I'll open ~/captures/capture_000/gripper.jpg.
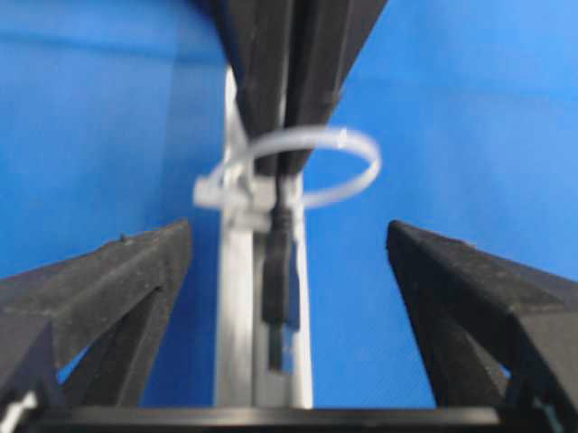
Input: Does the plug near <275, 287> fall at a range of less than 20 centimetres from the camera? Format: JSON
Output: {"value": true}
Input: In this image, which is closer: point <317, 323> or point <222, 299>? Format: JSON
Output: {"value": "point <222, 299>"}
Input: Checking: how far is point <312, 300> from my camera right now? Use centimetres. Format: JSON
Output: {"value_cm": 21.9}
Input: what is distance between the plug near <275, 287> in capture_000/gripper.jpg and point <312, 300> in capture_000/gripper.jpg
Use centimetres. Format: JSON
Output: {"value_cm": 6.9}
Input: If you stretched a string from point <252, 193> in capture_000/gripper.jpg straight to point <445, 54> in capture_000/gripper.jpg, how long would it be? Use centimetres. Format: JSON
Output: {"value_cm": 16.3}
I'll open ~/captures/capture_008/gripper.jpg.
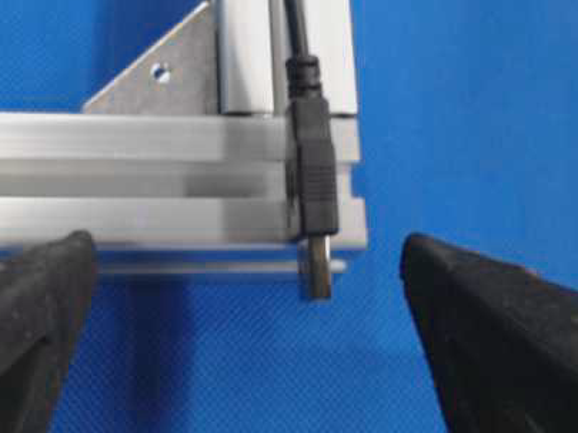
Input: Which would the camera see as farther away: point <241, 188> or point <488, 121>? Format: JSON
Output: {"value": "point <488, 121>"}
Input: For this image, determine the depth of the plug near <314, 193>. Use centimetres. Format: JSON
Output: {"value_cm": 17.5}
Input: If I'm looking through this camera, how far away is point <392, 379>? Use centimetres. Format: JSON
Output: {"value_cm": 21.0}
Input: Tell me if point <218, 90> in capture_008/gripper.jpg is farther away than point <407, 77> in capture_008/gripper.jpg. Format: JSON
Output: {"value": false}
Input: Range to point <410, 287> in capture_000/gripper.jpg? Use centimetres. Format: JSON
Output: {"value_cm": 13.7}
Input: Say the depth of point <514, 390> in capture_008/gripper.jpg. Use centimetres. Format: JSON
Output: {"value_cm": 10.5}
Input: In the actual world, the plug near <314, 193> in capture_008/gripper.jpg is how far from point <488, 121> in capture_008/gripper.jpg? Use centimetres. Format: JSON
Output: {"value_cm": 8.1}
